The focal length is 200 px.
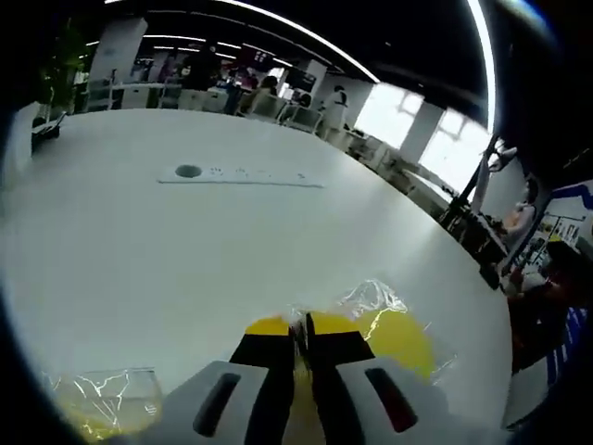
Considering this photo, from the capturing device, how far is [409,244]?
32.5 cm

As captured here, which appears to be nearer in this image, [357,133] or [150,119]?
[150,119]

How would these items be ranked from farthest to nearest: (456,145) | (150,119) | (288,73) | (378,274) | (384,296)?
(456,145) → (288,73) → (150,119) → (378,274) → (384,296)

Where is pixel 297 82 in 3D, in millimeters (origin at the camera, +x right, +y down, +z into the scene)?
(-41, -2436, 2822)

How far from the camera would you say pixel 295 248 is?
8.08 inches

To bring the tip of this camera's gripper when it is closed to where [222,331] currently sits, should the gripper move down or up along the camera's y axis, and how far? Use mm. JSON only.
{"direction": "down", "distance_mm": 22}

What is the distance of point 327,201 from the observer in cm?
33.3

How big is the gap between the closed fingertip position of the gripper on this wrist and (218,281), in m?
0.064

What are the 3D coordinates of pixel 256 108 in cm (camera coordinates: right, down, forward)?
(-53.4, -138.4, 205.8)

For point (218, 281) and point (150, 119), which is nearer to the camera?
point (218, 281)

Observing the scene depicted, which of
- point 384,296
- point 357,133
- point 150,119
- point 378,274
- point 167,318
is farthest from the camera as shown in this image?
point 357,133

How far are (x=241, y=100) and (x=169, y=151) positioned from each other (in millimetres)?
2819

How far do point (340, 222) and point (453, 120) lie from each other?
513.0 cm

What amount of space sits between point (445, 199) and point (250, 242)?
2.088m

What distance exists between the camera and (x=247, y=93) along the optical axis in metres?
2.429

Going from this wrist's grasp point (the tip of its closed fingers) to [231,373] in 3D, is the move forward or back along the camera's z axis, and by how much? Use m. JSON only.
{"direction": "back", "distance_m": 0.077}

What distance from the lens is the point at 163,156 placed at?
25.8cm

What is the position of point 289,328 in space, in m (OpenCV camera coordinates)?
(-0.005, 0.051, 0.084)

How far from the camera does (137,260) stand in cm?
11.7

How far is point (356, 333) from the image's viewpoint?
0.246 ft

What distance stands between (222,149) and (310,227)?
0.258 m

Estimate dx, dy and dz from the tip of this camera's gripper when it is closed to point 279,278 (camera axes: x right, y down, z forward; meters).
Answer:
(-0.016, -0.001, 0.042)

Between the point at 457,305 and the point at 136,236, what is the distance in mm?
428

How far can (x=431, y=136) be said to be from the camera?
3.614m

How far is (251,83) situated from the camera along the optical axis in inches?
102.12

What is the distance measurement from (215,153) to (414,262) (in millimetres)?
404
